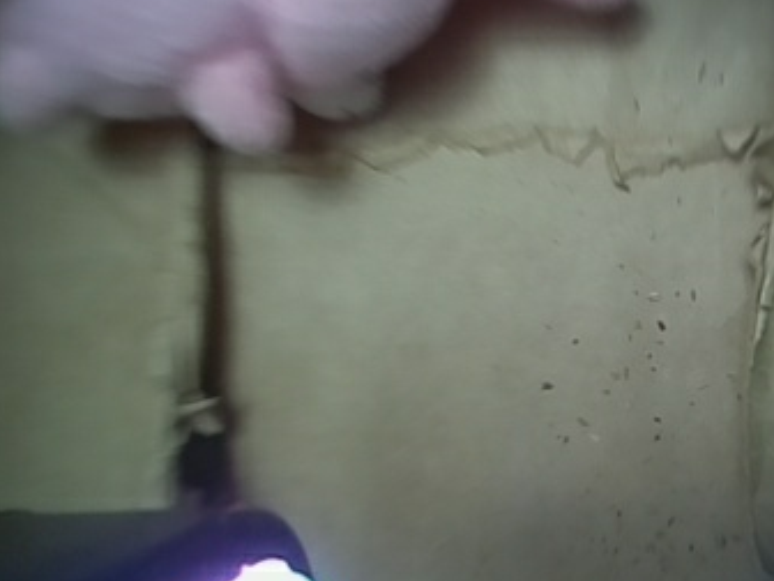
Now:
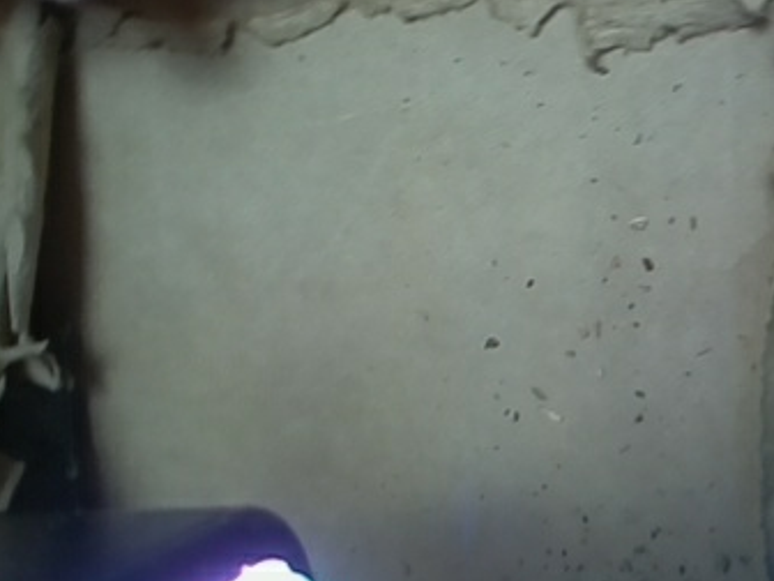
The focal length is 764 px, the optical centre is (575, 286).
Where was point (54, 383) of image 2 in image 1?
[215, 430]
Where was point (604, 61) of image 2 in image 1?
[627, 182]
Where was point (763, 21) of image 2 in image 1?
[740, 156]
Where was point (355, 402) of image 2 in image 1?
[447, 434]
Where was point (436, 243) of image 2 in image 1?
[506, 315]
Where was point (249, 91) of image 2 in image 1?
[362, 204]
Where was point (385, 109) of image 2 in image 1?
[466, 217]
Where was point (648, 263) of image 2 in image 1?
[661, 325]
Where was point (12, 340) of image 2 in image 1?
[188, 399]
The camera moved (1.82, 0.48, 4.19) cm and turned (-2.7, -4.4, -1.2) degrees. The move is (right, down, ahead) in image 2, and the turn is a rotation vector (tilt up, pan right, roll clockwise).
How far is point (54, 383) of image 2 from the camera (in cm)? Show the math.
Match in image 1: (215, 430)
Lens distortion: too large to triangulate
Depth by eye: about 11.1 cm
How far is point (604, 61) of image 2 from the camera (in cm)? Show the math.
Match in image 1: (627, 182)
Lens distortion: small
Corrected for the turn = (627, 182) rotated by (2.7, 4.4, 1.2) degrees = (690, 146)
Disparity in x = 690 - 604 = 86 px
Pixels from centre = 690 - 575 = 115 px
Depth = (focal length * move right - pixels from centre * move ahead) / disparity = (764 * 1.82 - 115 * 4.19) / 86 = (1390.48 - 481.85) / 86 = 908.63 / 86 = 10.6 cm
